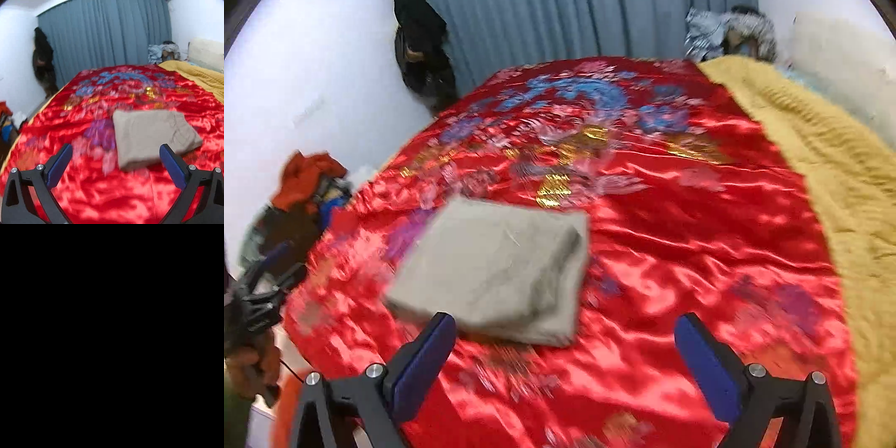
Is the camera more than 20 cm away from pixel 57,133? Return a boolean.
true
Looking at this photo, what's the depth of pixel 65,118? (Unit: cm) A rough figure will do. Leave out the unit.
49
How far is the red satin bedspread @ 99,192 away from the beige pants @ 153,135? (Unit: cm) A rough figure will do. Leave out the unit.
23
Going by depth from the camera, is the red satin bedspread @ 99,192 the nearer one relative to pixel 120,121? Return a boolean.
true
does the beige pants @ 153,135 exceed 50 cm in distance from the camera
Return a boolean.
false
